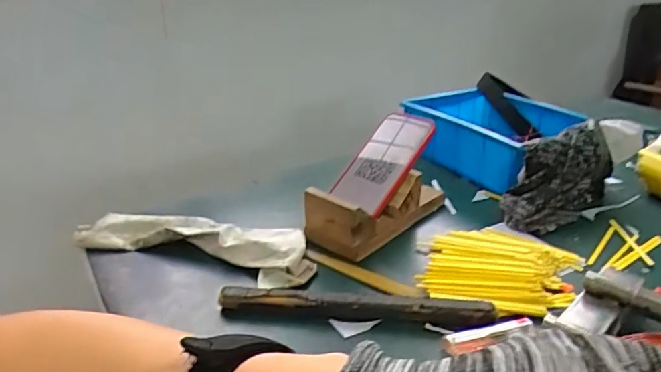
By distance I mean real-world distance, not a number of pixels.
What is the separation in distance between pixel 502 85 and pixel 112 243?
71.3 centimetres

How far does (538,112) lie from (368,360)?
2.721 feet

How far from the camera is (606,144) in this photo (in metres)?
0.730

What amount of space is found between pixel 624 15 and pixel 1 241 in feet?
6.366

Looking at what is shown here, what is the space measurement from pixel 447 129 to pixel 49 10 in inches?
25.98

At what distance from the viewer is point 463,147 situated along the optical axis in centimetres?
78.3

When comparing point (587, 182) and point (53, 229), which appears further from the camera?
point (53, 229)

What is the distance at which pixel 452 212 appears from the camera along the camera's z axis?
0.723 metres

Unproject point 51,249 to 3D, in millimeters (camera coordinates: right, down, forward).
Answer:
(-587, 133, 1123)

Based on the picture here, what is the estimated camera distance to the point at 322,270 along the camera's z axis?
1.911 feet

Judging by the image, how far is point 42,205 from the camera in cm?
107.0

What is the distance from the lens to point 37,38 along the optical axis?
89.8 centimetres

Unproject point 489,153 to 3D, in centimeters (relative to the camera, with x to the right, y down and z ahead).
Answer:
(22.5, -4.6, 75.6)

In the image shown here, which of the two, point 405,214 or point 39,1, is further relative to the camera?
point 39,1

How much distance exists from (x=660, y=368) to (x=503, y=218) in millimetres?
514

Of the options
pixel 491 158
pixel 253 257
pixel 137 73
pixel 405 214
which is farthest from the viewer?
pixel 137 73

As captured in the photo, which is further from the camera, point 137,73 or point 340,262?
point 137,73

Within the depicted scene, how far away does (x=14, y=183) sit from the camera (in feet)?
3.429

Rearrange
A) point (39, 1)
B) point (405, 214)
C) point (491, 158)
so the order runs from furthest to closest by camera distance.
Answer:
point (39, 1), point (491, 158), point (405, 214)

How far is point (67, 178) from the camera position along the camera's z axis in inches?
41.16

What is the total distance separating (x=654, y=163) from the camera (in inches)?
29.30

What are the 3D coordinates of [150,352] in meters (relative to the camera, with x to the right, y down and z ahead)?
(-0.077, 0.071, 0.228)
